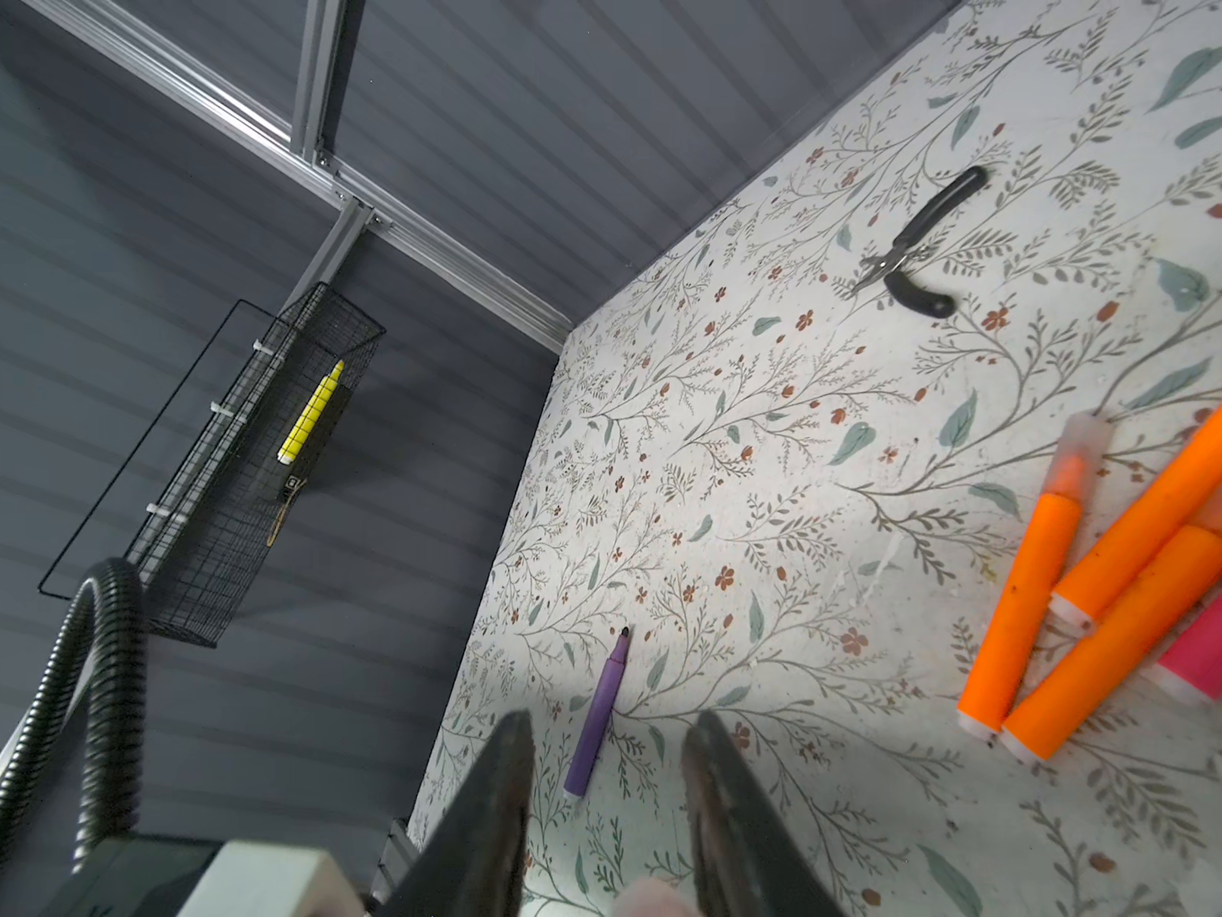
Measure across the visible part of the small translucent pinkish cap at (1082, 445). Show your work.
Physical size ≈ 3.5 cm
Edge pixels: (1065, 496), (1093, 414)
Size in the image = √((1093 − 1065)² + (496 − 414)²) = 87 px
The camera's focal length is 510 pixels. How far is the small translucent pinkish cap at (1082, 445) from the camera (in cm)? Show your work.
Distance from the camera = focal length × physical size ÷ size in the image = 510 × 3.5 ÷ 87 = 20.5 cm
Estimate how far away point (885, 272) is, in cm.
35.1
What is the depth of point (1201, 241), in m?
0.220
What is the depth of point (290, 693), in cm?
61.7
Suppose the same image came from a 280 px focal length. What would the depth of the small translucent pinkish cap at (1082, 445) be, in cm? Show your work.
Distance from the camera = focal length × physical size ÷ size in the image = 280 × 3.5 ÷ 87 = 11.3 cm
